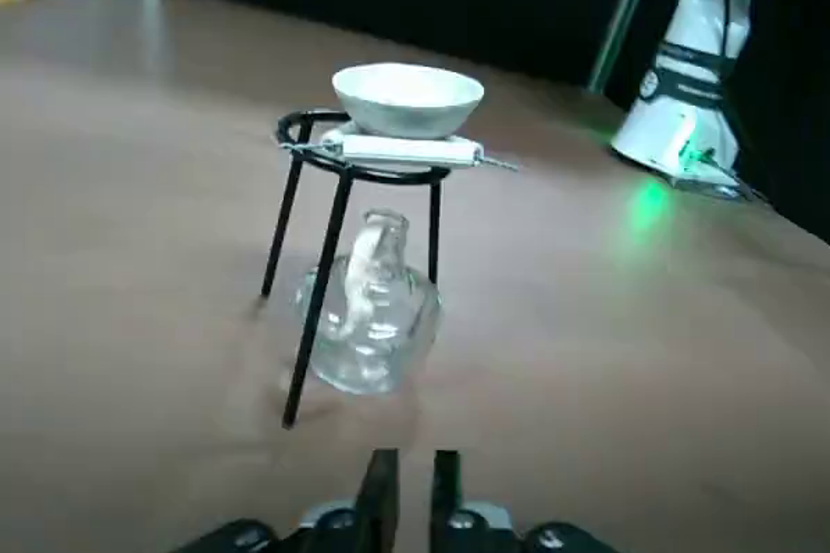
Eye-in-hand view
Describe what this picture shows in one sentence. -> A black three-legged stand holds a white bowl on a white-tubed support above a clear glass vessel on a brownish surface, with gripper jaws at the bottom and a white device with a green light in the background.
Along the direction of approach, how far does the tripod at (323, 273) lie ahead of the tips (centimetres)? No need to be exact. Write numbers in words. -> Eight centimetres
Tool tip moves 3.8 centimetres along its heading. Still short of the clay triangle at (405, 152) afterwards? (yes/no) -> Yes
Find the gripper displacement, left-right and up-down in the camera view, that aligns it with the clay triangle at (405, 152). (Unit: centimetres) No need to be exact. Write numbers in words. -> One centimetre left, ten centimetres up
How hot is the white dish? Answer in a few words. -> Can't tell from the photo.
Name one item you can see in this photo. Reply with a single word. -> Bowl
